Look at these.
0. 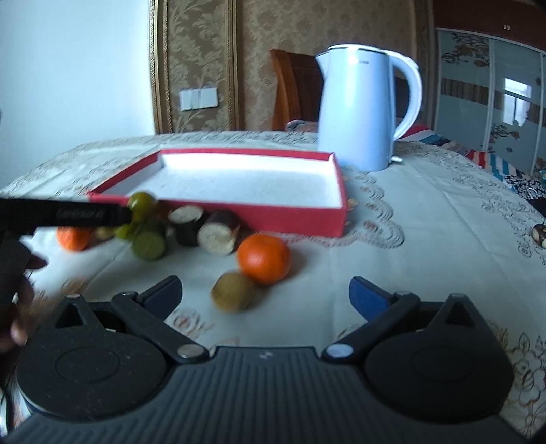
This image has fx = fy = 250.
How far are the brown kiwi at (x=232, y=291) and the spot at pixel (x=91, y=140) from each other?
1.144m
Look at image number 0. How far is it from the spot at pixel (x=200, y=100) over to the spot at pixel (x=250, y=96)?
0.302m
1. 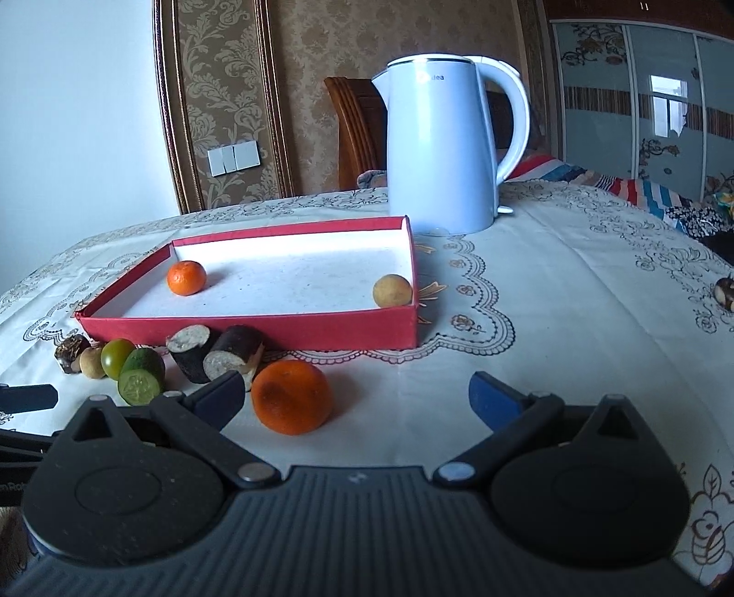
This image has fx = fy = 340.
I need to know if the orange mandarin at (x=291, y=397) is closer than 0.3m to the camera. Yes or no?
yes
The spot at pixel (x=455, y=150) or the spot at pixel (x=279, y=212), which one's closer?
the spot at pixel (x=455, y=150)
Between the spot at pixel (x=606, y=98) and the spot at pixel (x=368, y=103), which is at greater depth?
the spot at pixel (x=606, y=98)
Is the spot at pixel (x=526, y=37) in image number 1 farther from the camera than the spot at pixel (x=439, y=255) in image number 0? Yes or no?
yes
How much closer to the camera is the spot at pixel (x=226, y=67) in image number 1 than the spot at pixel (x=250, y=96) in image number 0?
0.332m
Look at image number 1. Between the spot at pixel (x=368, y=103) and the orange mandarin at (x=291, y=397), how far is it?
1.337m
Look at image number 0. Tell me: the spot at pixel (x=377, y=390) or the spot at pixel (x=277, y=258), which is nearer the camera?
the spot at pixel (x=377, y=390)
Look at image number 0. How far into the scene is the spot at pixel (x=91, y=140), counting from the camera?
0.925m
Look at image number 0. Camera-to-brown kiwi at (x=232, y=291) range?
0.164m
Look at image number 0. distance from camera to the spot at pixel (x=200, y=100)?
1.043m
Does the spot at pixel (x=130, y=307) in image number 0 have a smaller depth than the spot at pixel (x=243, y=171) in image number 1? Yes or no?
yes
